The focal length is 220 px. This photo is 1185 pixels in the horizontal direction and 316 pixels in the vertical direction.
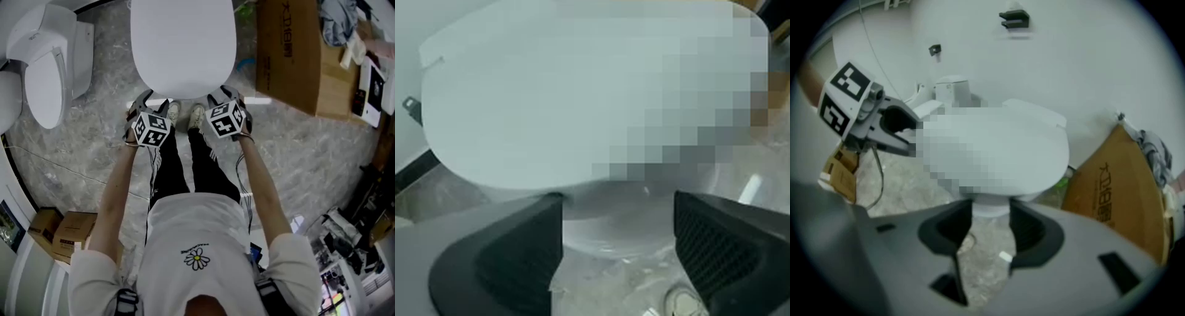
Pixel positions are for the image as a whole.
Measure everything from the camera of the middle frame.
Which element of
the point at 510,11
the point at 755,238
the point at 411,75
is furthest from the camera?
the point at 411,75

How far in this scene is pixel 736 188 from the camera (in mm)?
666

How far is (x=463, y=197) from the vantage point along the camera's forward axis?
0.801 m

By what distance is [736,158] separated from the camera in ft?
2.324

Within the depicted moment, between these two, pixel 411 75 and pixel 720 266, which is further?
pixel 411 75

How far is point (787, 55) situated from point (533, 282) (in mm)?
199

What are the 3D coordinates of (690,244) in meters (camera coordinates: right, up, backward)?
(0.038, -0.036, -0.085)

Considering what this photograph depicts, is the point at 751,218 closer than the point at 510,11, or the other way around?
the point at 751,218

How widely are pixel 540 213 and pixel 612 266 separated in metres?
0.630

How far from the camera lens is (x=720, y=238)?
6.7 cm

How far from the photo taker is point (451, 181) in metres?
0.837

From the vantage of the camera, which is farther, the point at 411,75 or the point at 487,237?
the point at 411,75

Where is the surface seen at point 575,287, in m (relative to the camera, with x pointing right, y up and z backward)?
(-0.053, -0.365, -0.625)

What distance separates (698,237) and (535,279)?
0.060 metres

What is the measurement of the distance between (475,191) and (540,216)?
842mm

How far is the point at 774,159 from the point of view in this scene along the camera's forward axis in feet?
2.215

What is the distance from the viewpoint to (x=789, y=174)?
25.21 inches

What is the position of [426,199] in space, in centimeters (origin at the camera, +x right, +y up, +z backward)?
(-65.0, -19.6, -81.5)

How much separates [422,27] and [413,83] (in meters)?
0.193

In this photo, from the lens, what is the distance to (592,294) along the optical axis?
0.609 meters

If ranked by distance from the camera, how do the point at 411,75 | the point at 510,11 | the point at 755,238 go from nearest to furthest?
1. the point at 755,238
2. the point at 510,11
3. the point at 411,75

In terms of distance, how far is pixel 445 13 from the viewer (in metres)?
0.520

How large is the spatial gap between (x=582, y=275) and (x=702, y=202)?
64.4cm
